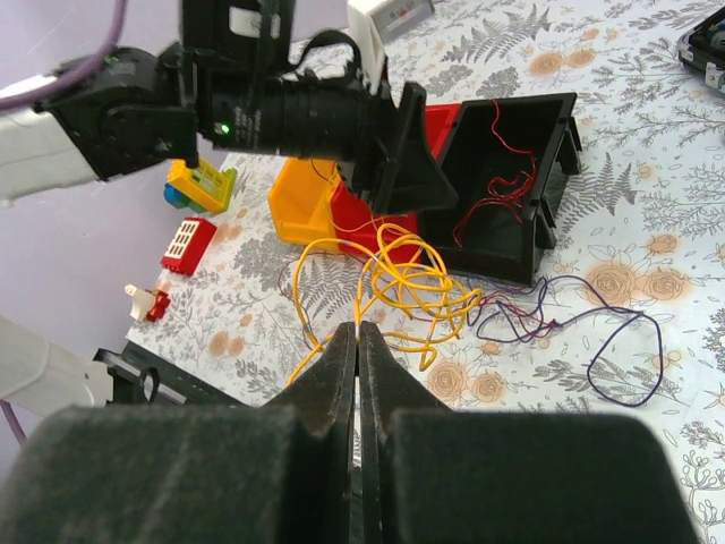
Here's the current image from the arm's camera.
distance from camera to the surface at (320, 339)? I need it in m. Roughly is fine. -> 0.54
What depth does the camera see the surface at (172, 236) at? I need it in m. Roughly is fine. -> 0.89
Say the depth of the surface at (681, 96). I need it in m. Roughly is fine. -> 0.44
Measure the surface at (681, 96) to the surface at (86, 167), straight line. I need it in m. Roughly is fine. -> 0.53
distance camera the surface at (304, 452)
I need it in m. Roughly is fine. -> 0.04
